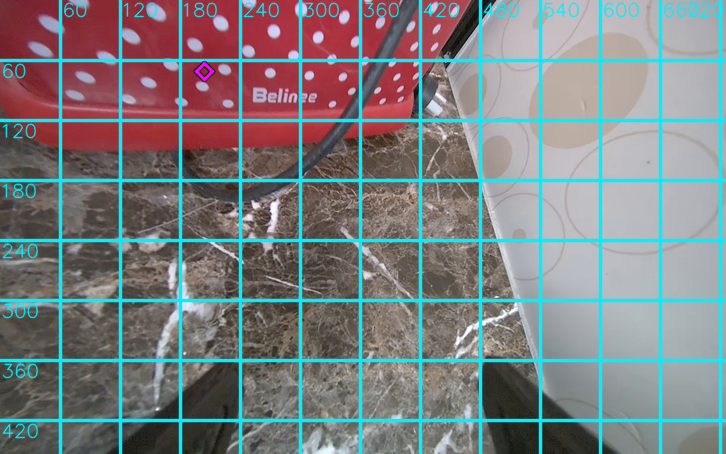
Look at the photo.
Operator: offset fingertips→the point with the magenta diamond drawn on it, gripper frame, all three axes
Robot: left by 8.7 cm, up by 9.6 cm, forward by 9.5 cm
